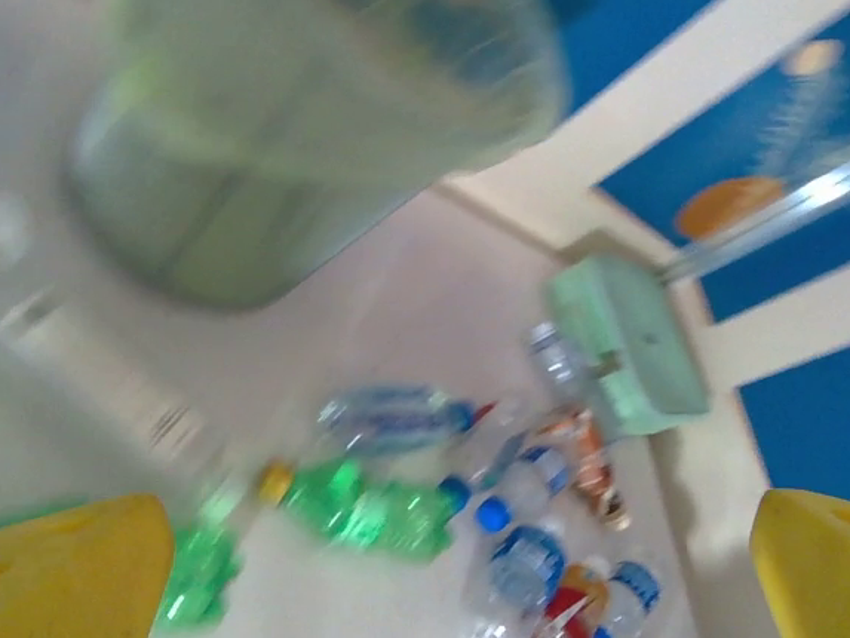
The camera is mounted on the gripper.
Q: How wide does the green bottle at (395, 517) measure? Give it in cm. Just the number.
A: 4.9
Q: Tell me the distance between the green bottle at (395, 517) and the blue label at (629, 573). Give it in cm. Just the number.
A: 33.3
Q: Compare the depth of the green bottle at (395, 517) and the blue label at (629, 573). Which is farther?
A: blue label
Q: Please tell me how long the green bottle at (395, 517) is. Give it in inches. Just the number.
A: 6.2
